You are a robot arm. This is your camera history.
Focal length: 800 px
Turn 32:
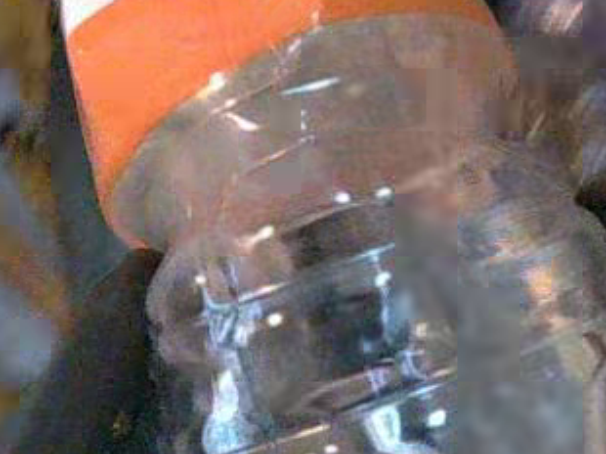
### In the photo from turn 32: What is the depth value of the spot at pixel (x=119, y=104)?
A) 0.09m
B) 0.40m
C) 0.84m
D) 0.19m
A) 0.09m

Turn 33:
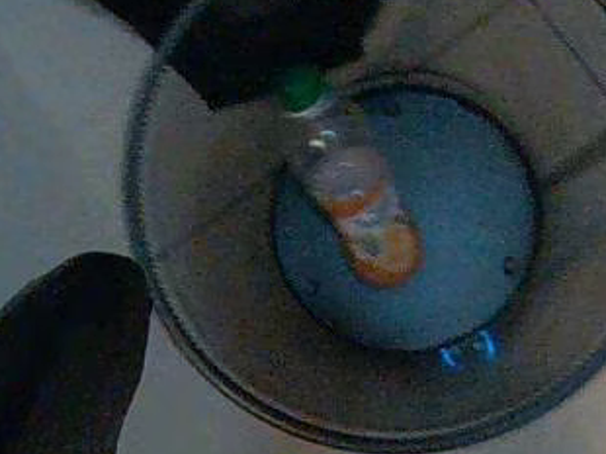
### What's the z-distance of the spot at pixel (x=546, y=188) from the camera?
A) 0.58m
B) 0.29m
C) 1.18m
A) 0.58m

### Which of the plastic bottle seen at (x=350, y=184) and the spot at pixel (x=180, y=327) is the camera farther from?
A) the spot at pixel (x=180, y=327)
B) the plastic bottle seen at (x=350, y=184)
B) the plastic bottle seen at (x=350, y=184)

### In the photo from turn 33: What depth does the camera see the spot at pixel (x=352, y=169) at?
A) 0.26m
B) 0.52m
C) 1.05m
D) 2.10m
B) 0.52m

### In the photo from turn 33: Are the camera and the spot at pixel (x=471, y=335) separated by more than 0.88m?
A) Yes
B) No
B) No

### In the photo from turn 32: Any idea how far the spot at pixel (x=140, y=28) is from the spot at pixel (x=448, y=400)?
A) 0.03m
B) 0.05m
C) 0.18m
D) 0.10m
B) 0.05m

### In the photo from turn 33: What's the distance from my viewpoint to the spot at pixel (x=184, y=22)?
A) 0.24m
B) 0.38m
B) 0.38m

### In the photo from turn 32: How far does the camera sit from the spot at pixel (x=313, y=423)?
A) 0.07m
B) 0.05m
A) 0.07m

